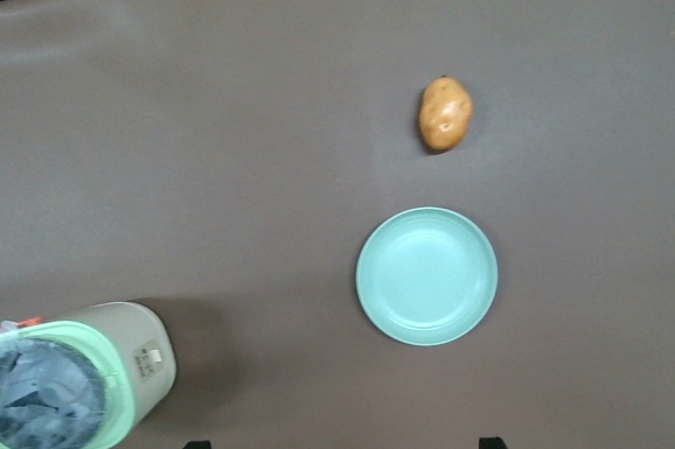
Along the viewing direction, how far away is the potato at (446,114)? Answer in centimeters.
Its depth is about 57.6 centimeters.

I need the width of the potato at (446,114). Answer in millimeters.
Close to 67 millimeters.

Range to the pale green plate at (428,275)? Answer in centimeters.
65.1 centimeters from the camera.

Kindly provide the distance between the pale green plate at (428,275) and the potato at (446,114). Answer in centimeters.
I'd say 22.0 centimeters.

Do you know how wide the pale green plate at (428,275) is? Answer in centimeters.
Probably around 20.2 centimeters.

